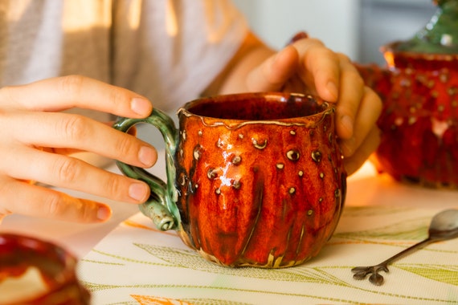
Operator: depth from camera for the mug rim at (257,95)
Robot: 536 mm.
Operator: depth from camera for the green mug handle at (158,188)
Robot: 511 mm.
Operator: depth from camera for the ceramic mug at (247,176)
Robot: 472 mm.
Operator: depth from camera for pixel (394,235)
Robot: 539 mm.
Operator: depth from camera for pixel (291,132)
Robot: 472 mm.
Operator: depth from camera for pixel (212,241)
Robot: 486 mm.
